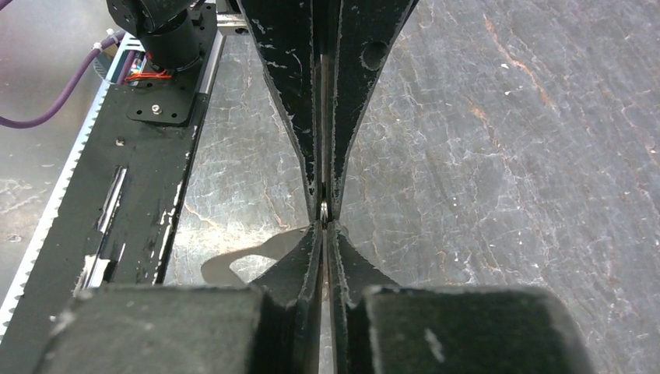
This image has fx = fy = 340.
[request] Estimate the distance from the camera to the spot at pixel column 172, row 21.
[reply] About 35.8cm.
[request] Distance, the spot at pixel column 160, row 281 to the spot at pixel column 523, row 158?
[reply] About 41.6cm.
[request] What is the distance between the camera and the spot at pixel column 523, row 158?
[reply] About 39.6cm.
